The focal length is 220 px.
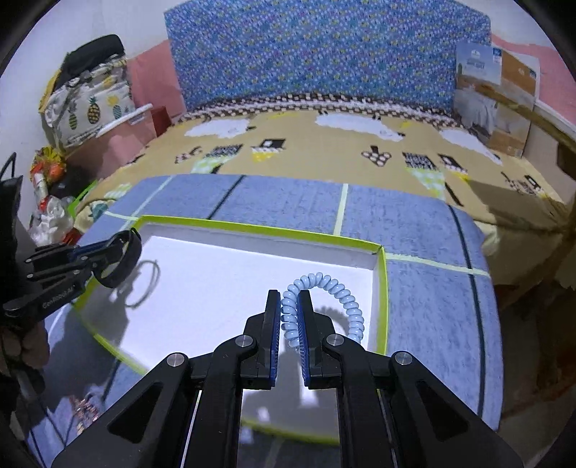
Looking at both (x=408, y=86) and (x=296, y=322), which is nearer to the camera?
(x=296, y=322)

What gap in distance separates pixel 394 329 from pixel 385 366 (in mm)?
105

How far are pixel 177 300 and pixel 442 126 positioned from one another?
1.182m

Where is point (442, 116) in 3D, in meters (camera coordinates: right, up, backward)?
(0.855, 0.683, -0.842)

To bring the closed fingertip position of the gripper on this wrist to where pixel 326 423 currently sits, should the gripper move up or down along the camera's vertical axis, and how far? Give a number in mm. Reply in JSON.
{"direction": "down", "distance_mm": 84}

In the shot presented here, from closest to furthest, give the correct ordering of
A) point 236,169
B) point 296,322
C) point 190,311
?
point 296,322 → point 190,311 → point 236,169

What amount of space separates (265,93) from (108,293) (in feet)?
4.165

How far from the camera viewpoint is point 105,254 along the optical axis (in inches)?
6.34

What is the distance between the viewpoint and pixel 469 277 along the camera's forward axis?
0.168 metres

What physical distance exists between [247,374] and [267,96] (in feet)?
4.398

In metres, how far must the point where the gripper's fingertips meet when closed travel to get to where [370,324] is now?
0.072

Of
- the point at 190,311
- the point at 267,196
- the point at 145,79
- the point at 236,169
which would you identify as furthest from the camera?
the point at 145,79

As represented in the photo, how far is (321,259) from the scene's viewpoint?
0.654ft

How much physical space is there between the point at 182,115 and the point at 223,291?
4.730 feet

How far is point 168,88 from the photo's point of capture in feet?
3.469

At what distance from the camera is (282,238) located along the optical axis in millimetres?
201

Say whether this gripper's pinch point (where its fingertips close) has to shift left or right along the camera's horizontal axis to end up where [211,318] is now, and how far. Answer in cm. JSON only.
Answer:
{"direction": "left", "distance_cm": 6.5}

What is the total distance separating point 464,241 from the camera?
0.657 ft

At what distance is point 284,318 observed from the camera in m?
0.120

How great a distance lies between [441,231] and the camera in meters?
0.216

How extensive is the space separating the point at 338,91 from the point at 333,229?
1.135 metres

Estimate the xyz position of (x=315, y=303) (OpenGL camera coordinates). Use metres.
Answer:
(0.023, -0.050, -0.173)

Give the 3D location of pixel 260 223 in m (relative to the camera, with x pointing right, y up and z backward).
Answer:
(-0.030, 0.020, -0.250)

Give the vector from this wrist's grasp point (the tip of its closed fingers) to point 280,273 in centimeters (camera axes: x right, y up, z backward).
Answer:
(-0.7, 0.8, -7.1)

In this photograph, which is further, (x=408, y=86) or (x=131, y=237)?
(x=408, y=86)

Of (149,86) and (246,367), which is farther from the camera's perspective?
(149,86)

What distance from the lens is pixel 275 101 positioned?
1.008 metres
